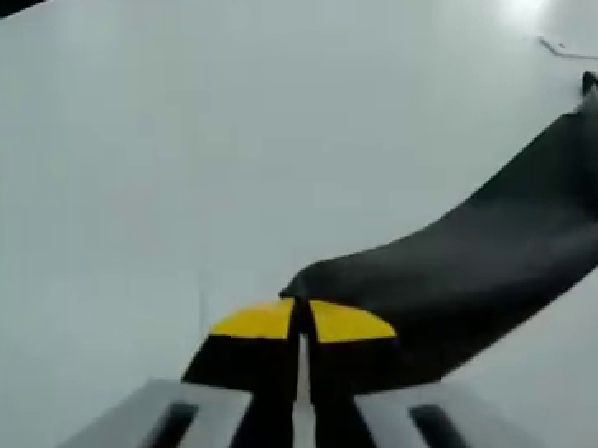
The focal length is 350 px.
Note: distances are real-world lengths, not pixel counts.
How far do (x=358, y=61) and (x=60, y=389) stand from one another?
368 millimetres

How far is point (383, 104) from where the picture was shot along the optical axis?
0.27m

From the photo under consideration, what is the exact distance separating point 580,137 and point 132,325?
0.36 m

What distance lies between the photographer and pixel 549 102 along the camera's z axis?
0.27 metres

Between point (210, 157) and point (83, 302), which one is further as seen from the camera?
point (210, 157)

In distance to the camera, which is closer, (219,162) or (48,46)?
(219,162)

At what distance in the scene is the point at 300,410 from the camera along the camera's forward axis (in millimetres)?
146

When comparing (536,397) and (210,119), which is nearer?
(536,397)

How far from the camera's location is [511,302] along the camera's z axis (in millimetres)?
153

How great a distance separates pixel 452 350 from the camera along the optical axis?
5.77 inches

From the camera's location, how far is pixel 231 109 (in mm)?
277

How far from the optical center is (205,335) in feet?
0.56

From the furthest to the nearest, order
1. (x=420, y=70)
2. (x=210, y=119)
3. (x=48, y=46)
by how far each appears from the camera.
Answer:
(x=48, y=46), (x=420, y=70), (x=210, y=119)

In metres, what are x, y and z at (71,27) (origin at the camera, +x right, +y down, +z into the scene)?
(-0.422, -0.333, 0.454)

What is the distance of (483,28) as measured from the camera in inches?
14.63

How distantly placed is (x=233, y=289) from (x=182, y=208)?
6.9 centimetres

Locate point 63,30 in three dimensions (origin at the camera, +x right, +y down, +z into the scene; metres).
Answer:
(-0.441, -0.329, 0.453)

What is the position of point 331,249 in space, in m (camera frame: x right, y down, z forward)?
(0.019, 0.015, 0.198)

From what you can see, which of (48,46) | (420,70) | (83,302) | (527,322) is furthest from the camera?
(48,46)

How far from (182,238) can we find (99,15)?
1.782 ft

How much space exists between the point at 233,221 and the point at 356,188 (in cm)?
8.2

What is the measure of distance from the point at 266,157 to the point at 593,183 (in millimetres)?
252

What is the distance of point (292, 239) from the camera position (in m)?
0.20
